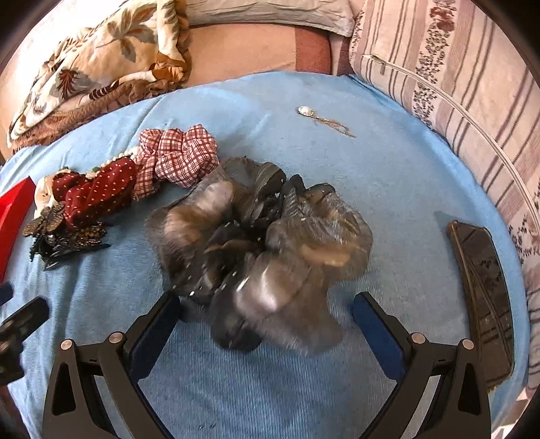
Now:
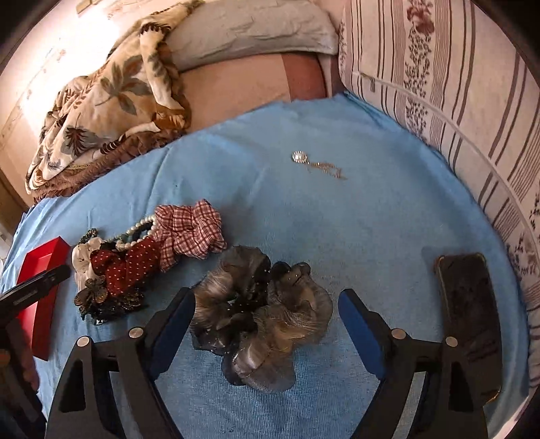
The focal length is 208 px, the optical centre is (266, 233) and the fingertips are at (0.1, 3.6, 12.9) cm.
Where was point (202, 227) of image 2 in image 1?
[195, 146]
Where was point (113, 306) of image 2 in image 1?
[67, 240]
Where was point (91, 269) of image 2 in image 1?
[51, 197]
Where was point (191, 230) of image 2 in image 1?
[180, 152]
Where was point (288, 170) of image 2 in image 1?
[293, 120]
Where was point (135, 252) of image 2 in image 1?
[106, 173]
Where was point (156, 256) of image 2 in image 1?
[131, 177]
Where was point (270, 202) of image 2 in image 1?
[272, 143]
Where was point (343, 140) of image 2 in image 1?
[349, 107]
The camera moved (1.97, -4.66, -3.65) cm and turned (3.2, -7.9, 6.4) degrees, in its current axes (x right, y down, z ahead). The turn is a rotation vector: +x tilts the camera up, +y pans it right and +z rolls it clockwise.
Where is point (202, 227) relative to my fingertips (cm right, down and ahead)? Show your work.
In image 1: (195, 146)
Lens distortion: too large to triangulate
Depth by eye: about 18.6 cm
Right of the camera: about -6.0 cm
Down from the camera: about -0.5 cm
From the fingertips = (right, down, depth) - fingertips = (-6.0, -0.5, 18.6) - (0.1, 3.6, 12.9) = (-6.1, -4.1, 5.7) cm
If I closed now, would that point be between the fingertips? no
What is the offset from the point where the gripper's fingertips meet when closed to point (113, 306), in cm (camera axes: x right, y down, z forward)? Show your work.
In image 1: (67, 240)
Lens distortion: too large to triangulate
Depth by eye: about 15.6 cm
Right of the camera: about -15.3 cm
Down from the camera: about 7.3 cm
From the fingertips = (right, down, depth) - fingertips = (-15.3, 7.3, 15.6) - (0.1, 3.6, 12.9) = (-15.4, 3.7, 2.7) cm
If I closed now, would that point be between the fingertips? no
